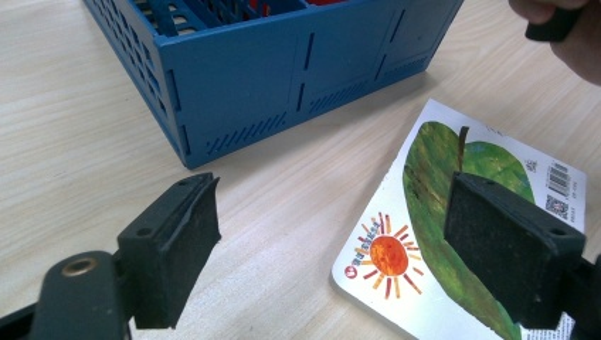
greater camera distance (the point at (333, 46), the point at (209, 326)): The point at (333, 46).
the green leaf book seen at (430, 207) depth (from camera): 0.193 m.
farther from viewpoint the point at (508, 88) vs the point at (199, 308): The point at (508, 88).
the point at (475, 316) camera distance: 0.158 m.
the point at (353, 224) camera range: 0.193 m.
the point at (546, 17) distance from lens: 0.175 m.
